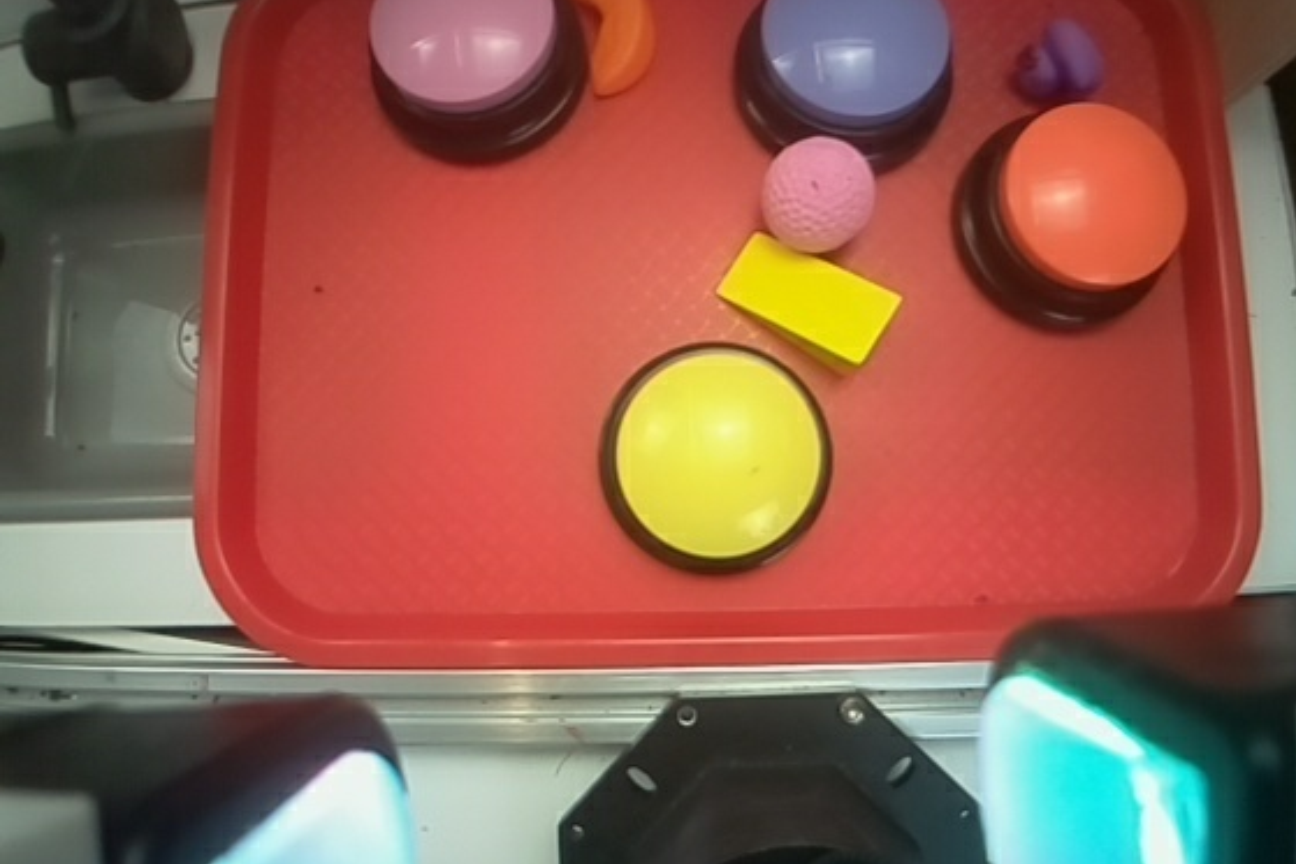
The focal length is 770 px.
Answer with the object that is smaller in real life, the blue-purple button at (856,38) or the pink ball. pink ball
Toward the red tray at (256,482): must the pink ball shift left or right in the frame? left
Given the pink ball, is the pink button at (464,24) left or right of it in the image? left
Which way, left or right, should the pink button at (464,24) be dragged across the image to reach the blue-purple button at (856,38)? right
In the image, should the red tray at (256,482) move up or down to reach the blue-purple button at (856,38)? up
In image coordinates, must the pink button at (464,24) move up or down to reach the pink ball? down
